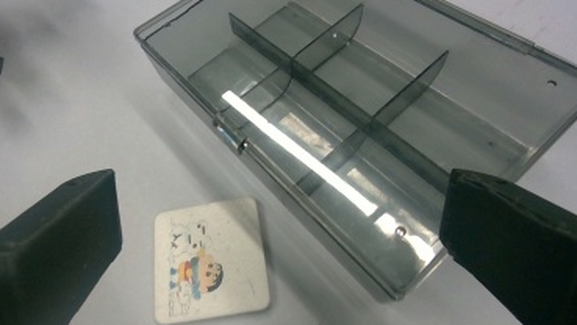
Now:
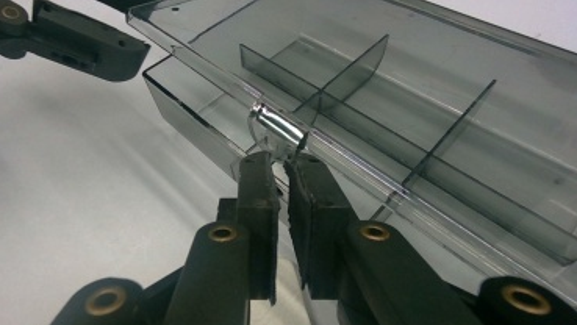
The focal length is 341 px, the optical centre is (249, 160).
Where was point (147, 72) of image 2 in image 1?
[144, 45]
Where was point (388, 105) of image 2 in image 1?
[356, 71]
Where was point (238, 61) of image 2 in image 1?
[229, 28]
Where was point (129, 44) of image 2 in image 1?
moved
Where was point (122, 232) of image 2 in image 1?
[130, 173]
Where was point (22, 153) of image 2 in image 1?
[53, 108]
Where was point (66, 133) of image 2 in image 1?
[86, 91]
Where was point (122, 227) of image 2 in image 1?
[130, 169]
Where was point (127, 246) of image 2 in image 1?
[133, 183]
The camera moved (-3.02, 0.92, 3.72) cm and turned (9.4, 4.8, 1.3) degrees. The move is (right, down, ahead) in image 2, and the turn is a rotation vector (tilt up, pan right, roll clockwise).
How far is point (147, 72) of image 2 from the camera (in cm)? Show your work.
Same point in image 1: (144, 45)
Lens distortion: small
Without the rotation = (144, 45) rotated by (-9.4, -4.8, -1.3) degrees = (115, 105)
Shift in y = 105 - 72 = 33 px
Pixels from centre = 105 - 160 = -55 px
Depth = (focal length * move down - pixels from centre * move ahead) / shift = (341 * 0.92 - (-55) * 3.72) / 33 = (313.72 - (-204.6)) / 33 = 518.32 / 33 = 15.7 cm
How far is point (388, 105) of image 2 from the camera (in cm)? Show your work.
Same point in image 1: (356, 71)
Lens distortion: small
Without the rotation = (356, 71) rotated by (-9.4, -4.8, -1.3) degrees = (321, 128)
Shift in x = 321 - 388 = -67 px
Pixels from centre = 321 - 249 = 72 px
Depth = (focal length * move right - pixels from centre * move ahead) / shift = (341 * (-3.02) - 72 * 3.72) / (-67) = (-1029.82 - 267.84) / (-67) = -1297.66 / (-67) = 19.4 cm
